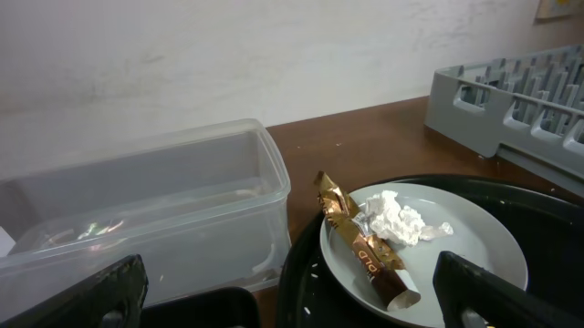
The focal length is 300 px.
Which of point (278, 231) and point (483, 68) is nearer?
point (278, 231)

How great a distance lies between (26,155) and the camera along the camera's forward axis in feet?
1.76

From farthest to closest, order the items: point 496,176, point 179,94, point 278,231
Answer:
1. point 179,94
2. point 496,176
3. point 278,231

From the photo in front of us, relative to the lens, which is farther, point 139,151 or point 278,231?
point 139,151

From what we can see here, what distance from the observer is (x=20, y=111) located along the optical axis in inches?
19.83

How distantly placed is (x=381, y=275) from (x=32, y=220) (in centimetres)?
42.8

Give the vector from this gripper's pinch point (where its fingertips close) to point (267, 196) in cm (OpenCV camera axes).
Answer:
(-2.0, -0.8, 15.1)

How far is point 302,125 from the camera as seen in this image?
637 mm

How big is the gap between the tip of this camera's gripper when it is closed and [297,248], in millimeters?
215

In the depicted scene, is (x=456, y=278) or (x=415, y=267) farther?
(x=415, y=267)

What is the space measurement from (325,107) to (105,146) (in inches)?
17.91

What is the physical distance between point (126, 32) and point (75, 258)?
1.383 feet

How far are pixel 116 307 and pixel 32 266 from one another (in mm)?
196

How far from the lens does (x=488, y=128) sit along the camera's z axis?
44.4cm

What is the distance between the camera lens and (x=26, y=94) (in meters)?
0.49

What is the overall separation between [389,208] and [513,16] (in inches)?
27.60

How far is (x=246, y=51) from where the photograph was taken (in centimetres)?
56.5

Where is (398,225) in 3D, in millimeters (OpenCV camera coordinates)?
(105, 60, 294)

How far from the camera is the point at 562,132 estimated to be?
0.36 m

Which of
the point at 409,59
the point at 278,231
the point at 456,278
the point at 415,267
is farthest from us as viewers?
the point at 409,59

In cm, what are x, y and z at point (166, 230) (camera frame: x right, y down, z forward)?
(-9.7, 5.0, 22.8)

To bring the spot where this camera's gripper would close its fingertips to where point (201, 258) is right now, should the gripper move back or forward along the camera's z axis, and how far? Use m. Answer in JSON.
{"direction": "forward", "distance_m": 0.161}

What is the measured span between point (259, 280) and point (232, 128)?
0.20 metres

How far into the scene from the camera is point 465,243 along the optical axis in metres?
0.31

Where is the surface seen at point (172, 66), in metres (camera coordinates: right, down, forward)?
(-0.221, -0.179, 0.540)

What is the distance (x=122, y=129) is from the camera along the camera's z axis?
564 millimetres

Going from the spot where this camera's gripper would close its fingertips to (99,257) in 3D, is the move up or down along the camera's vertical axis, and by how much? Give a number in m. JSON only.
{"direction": "down", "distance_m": 0.037}
